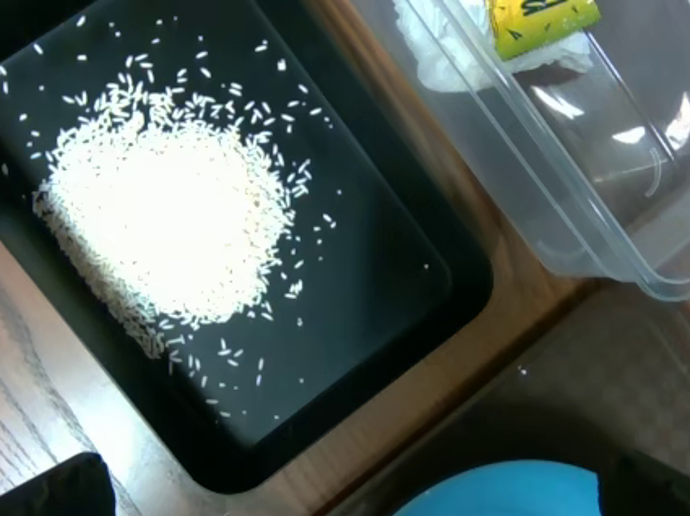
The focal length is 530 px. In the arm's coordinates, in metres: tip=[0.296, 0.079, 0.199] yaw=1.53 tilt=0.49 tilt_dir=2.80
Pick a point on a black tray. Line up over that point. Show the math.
Black tray: at (401, 283)
Spot straight below the gripper: (294, 357)
Error right in the image ~ 0.062 m
Error up in the image ~ 0.043 m
Image right, in the arm's axes = (cos(yaw), sin(yaw)) = (cos(1.53), sin(1.53)) = (0.041, 0.999)
Image up, in the arm's axes = (-sin(yaw), cos(yaw)) = (-0.999, 0.041)
Move = error right * image right + error up * image up = 0.062 * (0.041, 0.999) + 0.043 * (-0.999, 0.041) = (-0.040, 0.064) m
Target = tip + move = (0.296, 0.079) + (-0.040, 0.064) = (0.256, 0.143) m
Length of the move = sqrt((-0.040)**2 + 0.064**2) = 0.075 m
Already lined up (within 0.02 m)? 0.075 >= 0.02, so no
